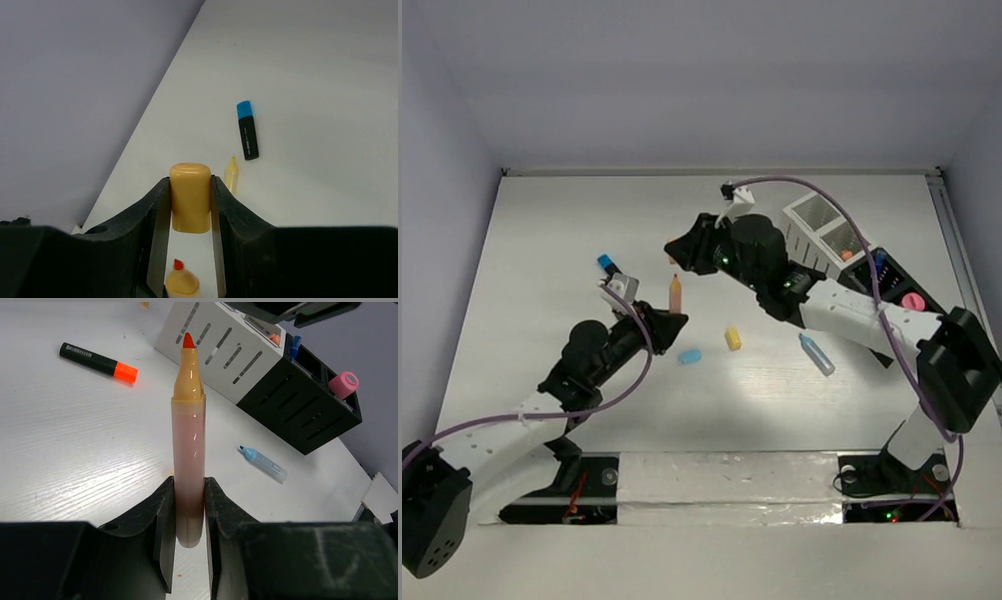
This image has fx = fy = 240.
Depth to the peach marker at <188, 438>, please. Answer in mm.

approximately 106 millimetres

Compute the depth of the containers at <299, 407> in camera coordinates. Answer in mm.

approximately 442 millimetres

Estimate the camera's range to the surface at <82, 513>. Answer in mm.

approximately 249 millimetres

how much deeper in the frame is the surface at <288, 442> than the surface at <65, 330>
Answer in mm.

approximately 153 millimetres

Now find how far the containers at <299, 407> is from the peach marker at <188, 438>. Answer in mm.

approximately 392 millimetres

